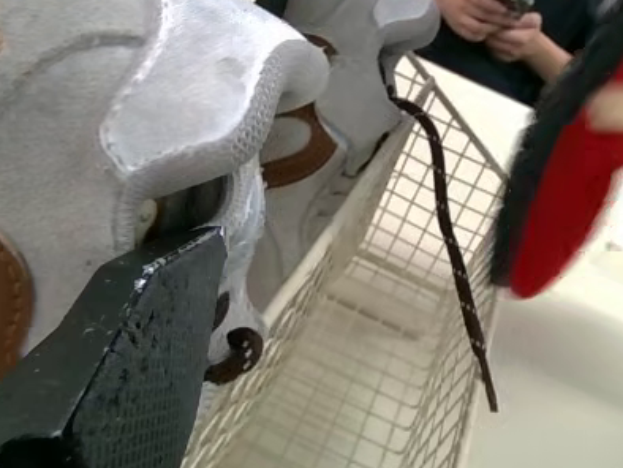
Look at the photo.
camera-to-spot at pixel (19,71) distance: 95 millimeters
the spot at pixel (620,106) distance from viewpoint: 168 millimeters
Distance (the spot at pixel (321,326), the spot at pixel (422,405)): 72 millimeters
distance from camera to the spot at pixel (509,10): 956 millimeters
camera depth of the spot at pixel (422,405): 332 millimeters
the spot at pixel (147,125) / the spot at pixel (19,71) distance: 20 millimeters
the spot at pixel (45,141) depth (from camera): 96 millimeters
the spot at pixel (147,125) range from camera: 95 millimeters
